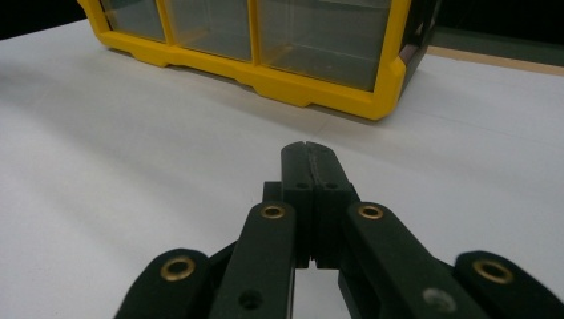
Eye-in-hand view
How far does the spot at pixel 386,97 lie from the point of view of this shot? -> 22.0cm
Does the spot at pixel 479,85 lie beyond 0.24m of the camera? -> Yes
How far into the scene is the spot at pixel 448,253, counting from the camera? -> 15.3cm
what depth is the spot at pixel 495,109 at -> 26.3cm
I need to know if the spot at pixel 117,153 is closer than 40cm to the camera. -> Yes
